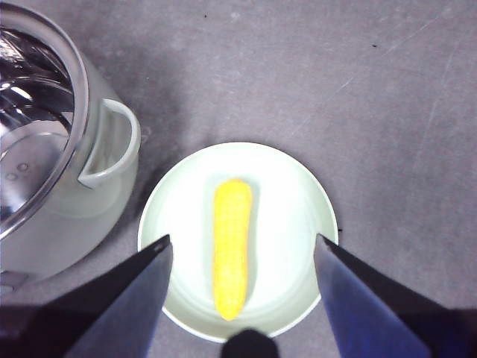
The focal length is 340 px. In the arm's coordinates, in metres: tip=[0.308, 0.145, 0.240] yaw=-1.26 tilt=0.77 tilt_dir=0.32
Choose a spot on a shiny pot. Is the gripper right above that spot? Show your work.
Shiny pot: at (70, 139)
Where the gripper would land: (243, 285)
Offset right in the image ≈ -0.128 m
Offset up in the image ≈ 0.093 m
Image right, in the arm's axes = (cos(yaw), sin(yaw)) = (cos(-1.26), sin(-1.26)) = (0.306, -0.952)
Image up, in the arm's axes = (-sin(yaw), cos(yaw)) = (0.952, 0.306)
Move = offset right × image right + offset up × image up = -0.128 × (0.306, -0.952) + 0.093 × (0.952, 0.306) = (0.049, 0.150) m
Goal = tip + move = (0.308, 0.145) + (0.049, 0.150) = (0.357, 0.295) m
Distance to move = √(0.049² + 0.150²) = 0.158 m
Lined up (within 0.02 m)? 0.158 ≥ 0.02, so no
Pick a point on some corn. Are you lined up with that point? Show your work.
Corn: at (232, 201)
Where the gripper would land: (243, 285)
Offset right in the image ≈ -0.011 m
Offset up in the image ≈ 0.079 m
Image right, in the arm's axes = (cos(yaw), sin(yaw)) = (cos(-1.26), sin(-1.26)) = (0.306, -0.952)
Image up, in the arm's axes = (-sin(yaw), cos(yaw)) = (0.952, 0.306)
Move = offset right × image right + offset up × image up = -0.011 × (0.306, -0.952) + 0.079 × (0.952, 0.306) = (0.072, 0.035) m
Goal = tip + move = (0.308, 0.145) + (0.072, 0.035) = (0.380, 0.180) m
Distance to move = √(0.072² + 0.035²) = 0.080 m
Lined up (within 0.02 m)? 0.080 ≥ 0.02, so no
